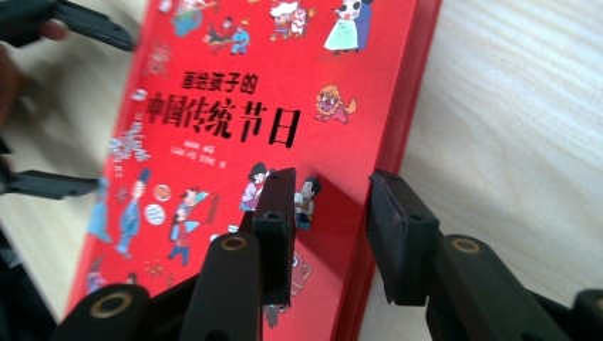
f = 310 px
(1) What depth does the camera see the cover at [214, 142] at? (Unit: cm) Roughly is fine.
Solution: Close to 16 centimetres.
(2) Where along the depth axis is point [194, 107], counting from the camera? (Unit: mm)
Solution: Approximately 172 millimetres.
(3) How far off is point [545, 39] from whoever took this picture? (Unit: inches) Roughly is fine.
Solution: Somewhere near 5 inches.
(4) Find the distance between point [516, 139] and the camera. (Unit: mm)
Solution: Estimated at 126 millimetres.
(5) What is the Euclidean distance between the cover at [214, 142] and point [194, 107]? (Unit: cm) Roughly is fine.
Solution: About 3 centimetres, straight-line.
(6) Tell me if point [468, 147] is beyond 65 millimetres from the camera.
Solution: Yes.
